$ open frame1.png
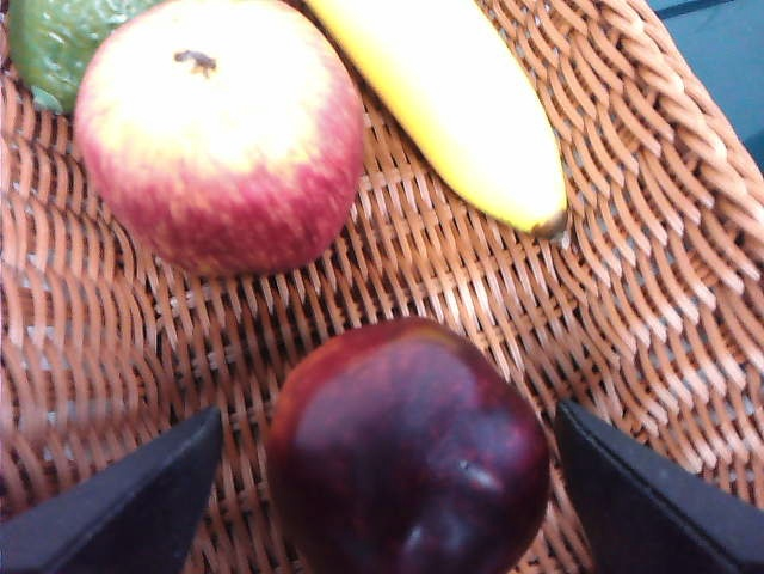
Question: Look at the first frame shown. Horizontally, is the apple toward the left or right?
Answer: Left

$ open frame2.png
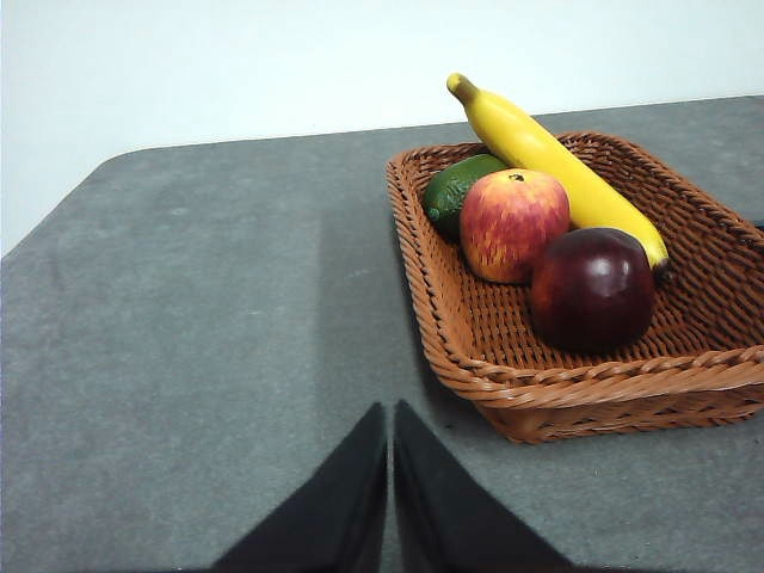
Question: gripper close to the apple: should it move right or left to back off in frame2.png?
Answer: Left

